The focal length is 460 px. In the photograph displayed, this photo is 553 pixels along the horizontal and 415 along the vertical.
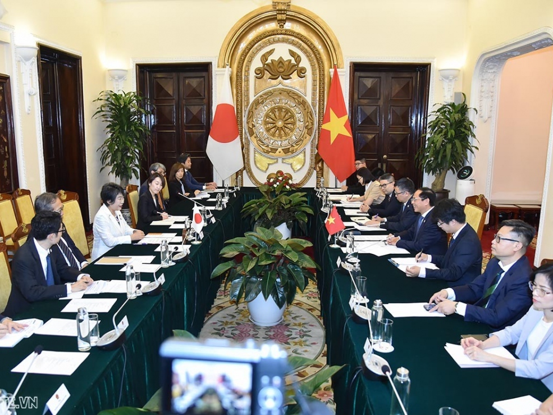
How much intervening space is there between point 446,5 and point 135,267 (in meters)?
6.78

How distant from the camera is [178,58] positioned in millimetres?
7543

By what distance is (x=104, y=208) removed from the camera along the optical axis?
3.64 metres

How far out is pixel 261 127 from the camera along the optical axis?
26.1 feet

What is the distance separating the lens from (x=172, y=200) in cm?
569

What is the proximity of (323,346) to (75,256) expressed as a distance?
197 centimetres

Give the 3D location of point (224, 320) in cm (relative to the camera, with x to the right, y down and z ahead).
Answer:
(-45, 98, 394)

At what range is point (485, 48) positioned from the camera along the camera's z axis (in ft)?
21.7

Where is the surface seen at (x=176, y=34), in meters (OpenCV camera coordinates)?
(-1.68, -2.88, 7.53)

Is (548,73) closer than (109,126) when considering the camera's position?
No

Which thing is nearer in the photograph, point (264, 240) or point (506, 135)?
point (264, 240)

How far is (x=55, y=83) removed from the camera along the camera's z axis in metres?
6.09

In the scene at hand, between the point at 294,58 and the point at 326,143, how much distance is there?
1675mm

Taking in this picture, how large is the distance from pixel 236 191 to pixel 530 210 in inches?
183

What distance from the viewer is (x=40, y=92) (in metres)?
5.57

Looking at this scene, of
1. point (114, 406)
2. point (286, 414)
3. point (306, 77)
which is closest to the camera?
point (286, 414)

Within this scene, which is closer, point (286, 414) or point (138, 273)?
point (286, 414)

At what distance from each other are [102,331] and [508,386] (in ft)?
5.40

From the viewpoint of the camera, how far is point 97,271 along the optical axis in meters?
2.84

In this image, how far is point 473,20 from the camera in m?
7.09

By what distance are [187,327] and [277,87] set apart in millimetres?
5505

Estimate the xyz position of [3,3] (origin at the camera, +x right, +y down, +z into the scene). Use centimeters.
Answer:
(-297, -222, 484)

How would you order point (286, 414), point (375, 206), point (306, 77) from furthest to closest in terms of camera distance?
point (306, 77) → point (375, 206) → point (286, 414)
